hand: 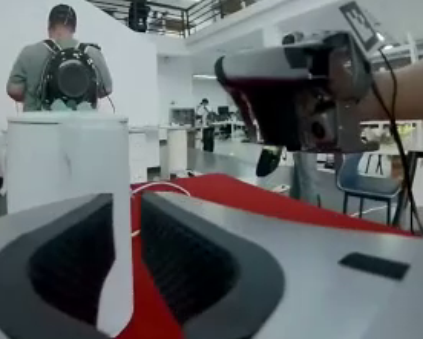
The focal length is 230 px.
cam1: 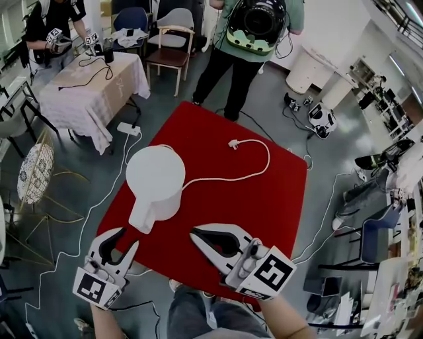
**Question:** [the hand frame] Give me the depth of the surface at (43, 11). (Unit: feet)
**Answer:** 6.0 feet.

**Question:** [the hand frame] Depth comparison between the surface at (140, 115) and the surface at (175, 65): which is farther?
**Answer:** The surface at (175, 65).

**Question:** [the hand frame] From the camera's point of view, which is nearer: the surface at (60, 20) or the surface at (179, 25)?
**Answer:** The surface at (60, 20).

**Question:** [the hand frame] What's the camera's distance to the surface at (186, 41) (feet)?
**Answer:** 15.7 feet.

